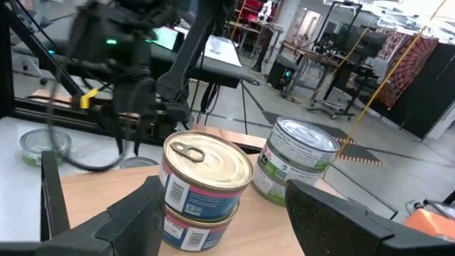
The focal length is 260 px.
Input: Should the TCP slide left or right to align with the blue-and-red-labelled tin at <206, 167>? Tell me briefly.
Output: Left, I think.
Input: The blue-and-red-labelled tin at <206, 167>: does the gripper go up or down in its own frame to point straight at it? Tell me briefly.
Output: It's down.
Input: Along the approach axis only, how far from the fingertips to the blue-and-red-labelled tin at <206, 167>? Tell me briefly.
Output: 10.3 cm or so.
